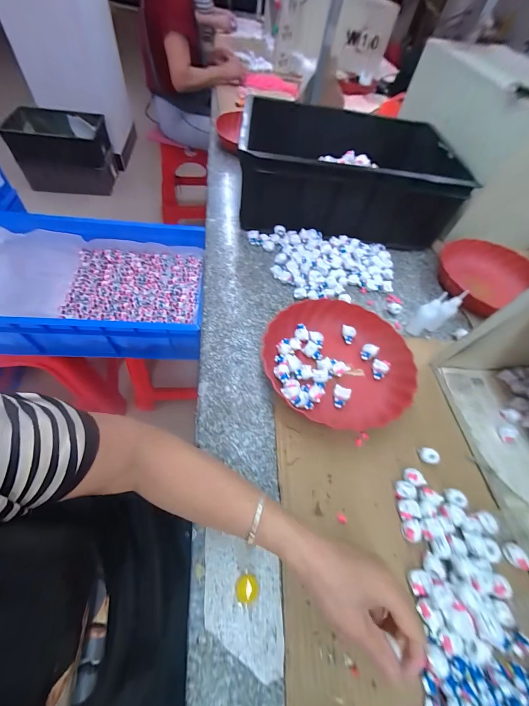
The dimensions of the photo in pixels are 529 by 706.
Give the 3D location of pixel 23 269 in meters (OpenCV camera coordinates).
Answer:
(-0.717, -0.246, 0.802)

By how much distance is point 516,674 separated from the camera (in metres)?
0.299

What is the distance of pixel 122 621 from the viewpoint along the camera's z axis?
35.1cm

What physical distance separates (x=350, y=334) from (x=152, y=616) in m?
0.527

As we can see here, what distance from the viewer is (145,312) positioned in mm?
766

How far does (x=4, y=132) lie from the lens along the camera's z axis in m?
1.797

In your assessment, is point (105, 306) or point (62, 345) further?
point (105, 306)

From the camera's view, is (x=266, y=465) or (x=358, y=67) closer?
(x=266, y=465)

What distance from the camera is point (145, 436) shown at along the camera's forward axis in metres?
0.286

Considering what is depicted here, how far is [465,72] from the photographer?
2.476 feet

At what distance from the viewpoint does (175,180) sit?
6.813 ft

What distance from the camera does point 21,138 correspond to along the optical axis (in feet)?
6.022

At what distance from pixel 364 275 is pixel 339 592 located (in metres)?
0.570

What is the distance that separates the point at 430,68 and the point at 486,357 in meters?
0.921

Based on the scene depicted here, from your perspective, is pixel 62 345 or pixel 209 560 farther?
pixel 62 345

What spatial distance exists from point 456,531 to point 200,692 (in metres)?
0.344

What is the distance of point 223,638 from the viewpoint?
28.5cm

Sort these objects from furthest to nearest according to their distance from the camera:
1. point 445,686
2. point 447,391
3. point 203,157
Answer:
point 203,157, point 447,391, point 445,686

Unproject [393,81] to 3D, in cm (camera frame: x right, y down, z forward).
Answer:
(67.8, -143.7, 148.8)

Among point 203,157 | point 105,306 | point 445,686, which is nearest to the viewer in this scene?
point 445,686

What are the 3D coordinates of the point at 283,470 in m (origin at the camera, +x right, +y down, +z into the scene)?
(0.026, 0.168, 0.387)

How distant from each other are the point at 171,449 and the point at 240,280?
410 millimetres

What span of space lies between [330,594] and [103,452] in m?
0.244
